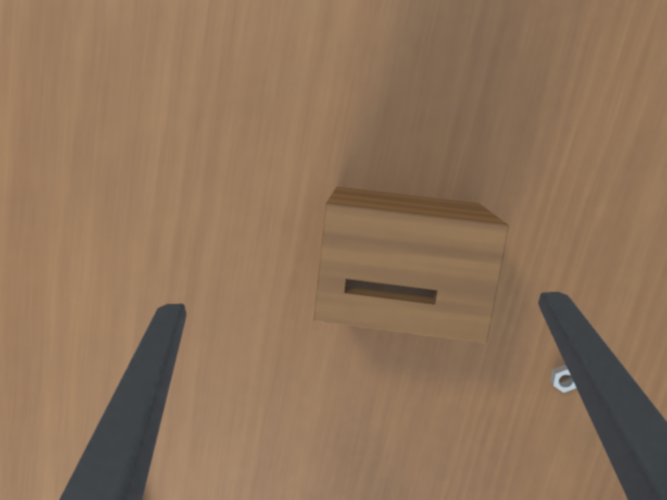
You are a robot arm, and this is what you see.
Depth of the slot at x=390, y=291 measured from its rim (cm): 0.8
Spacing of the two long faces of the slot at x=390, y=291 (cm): 0.5
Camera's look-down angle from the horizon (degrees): 76
